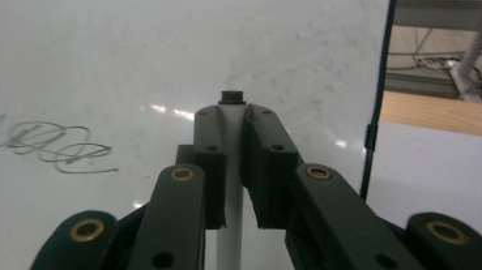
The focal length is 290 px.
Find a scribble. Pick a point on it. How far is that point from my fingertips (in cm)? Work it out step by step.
Where the fingertips would meet: at (229, 129), depth ≈ 11.2 cm
Scribble: at (33, 136), depth ≈ 20.8 cm
Forward = object depth - fingertip depth = 20.8 - 11.2 = 9.6 cm
Right of the fingertips ≈ -13.7 cm
Down from the fingertips ≈ 1.1 cm
Total distance = sqrt(forward^2 + right^2 + down^2) = sqrt(9.6^2 + (-13.7)^2 + 1.1^2) = 16.8 cm
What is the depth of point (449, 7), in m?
1.373
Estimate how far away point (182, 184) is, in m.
0.067
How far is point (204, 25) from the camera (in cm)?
18.3
